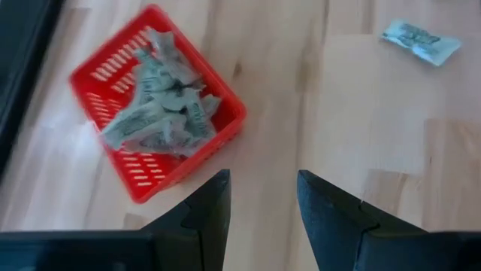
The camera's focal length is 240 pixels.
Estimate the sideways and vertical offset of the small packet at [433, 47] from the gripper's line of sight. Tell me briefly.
Translate 0.150 m right and 0.057 m up.

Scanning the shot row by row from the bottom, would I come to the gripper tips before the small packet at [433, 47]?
Yes.

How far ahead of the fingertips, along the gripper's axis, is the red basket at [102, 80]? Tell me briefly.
About 0.158 m along the axis.

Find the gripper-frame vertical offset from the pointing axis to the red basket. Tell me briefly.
I'd say 0.026 m up.

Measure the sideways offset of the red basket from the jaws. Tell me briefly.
It comes to 0.155 m left.

